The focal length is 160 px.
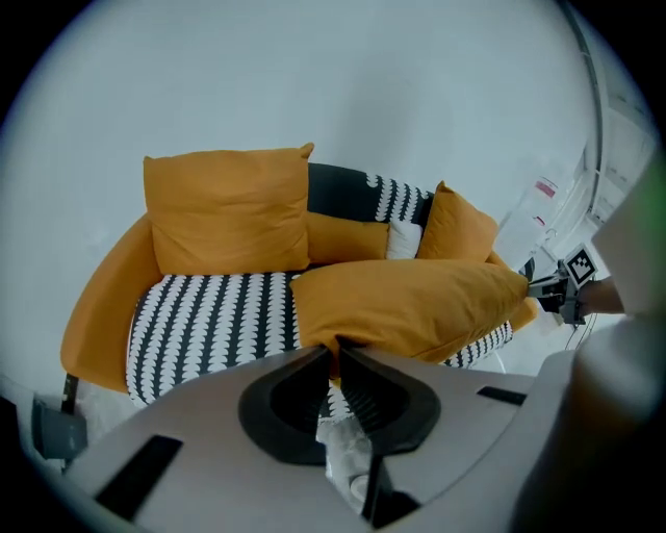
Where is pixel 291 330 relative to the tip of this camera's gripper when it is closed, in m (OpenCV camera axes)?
(-0.106, 0.103, 0.252)

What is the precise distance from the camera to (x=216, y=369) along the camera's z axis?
0.263 m

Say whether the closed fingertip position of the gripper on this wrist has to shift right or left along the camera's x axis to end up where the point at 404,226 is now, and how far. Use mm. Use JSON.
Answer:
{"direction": "right", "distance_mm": 288}

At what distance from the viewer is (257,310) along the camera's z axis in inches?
14.88

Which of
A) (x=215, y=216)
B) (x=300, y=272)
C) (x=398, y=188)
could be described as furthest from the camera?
(x=398, y=188)

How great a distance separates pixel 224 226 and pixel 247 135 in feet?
1.064

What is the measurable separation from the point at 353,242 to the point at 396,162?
1.240 ft

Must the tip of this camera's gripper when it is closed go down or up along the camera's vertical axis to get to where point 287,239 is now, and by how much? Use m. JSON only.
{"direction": "up", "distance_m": 0.127}

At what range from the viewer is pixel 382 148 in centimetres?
48.9

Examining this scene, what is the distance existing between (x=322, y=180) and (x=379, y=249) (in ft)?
1.064

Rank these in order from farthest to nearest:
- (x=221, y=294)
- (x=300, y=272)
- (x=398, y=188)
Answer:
(x=398, y=188)
(x=300, y=272)
(x=221, y=294)

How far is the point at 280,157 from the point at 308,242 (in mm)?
259

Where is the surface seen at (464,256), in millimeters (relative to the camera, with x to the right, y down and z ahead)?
(603, -46, 591)

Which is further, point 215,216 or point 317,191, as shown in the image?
point 317,191

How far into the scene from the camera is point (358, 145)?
47.4 centimetres

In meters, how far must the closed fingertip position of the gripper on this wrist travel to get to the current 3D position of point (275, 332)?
0.300

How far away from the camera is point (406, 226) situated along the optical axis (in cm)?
60.5

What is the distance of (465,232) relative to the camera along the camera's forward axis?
0.535 m

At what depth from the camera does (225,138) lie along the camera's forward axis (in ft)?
1.201

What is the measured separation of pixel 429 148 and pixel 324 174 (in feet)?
1.505

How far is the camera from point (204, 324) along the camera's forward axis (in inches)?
12.44

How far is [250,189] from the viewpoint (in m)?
0.324

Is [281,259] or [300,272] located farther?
[300,272]

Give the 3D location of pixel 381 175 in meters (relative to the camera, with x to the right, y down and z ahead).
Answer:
(0.199, -0.369, 0.567)

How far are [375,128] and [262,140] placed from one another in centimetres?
38.4

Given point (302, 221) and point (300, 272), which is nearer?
point (302, 221)

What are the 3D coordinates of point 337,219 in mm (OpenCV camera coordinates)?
(19, -168, 538)
